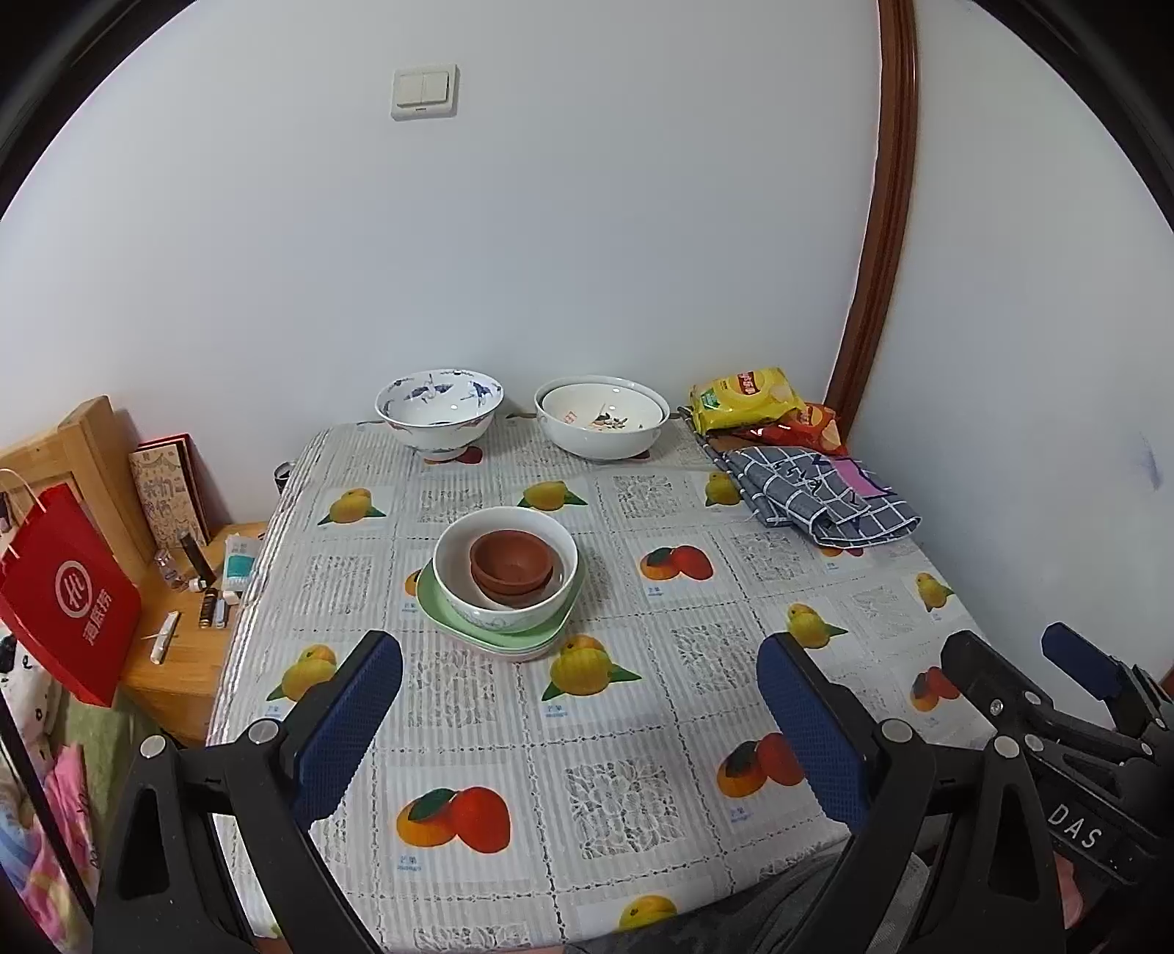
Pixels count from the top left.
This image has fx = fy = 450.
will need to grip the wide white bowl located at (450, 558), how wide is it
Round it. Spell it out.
twelve centimetres
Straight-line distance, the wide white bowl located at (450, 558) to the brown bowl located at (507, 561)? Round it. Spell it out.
five centimetres
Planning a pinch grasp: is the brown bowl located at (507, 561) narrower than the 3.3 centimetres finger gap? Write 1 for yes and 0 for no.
0
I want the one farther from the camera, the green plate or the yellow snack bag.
the yellow snack bag
